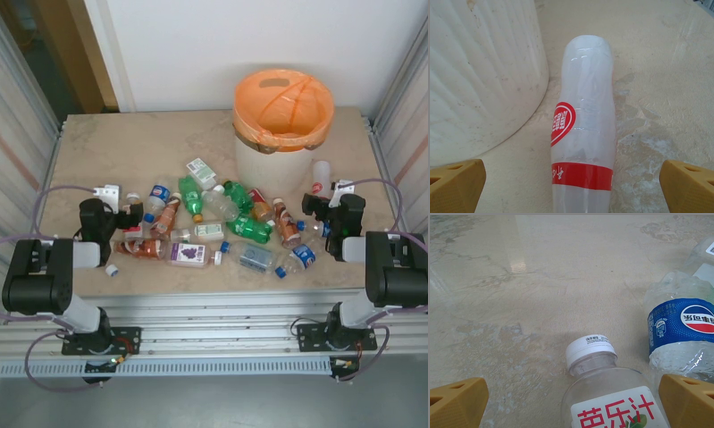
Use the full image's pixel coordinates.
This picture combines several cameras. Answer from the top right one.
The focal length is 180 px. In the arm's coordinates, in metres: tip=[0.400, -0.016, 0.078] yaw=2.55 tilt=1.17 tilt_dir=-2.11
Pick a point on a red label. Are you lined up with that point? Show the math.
Red label: pixel (581, 175)
Where the gripper would land, going straight down: (576, 181)
Offset right in the image ≈ 0.004 m
Offset up in the image ≈ 0.004 m
Image right, in the arm's axes = (cos(yaw), sin(yaw)) = (cos(2.55), sin(2.55)) = (-0.830, 0.558)
Image up, in the arm's axes = (-sin(yaw), cos(yaw)) = (-0.558, -0.830)
Move = offset right × image right + offset up × image up = 0.004 × (-0.830, 0.558) + 0.004 × (-0.558, -0.830) = (-0.006, -0.001) m
Target = tip + move = (0.400, -0.016) + (-0.006, -0.001) = (0.394, -0.017) m
Length of the move = √((-0.006)² + (-0.001)²) = 0.006 m
Lined up (within 0.02 m)? 0.006 < 0.02, so yes
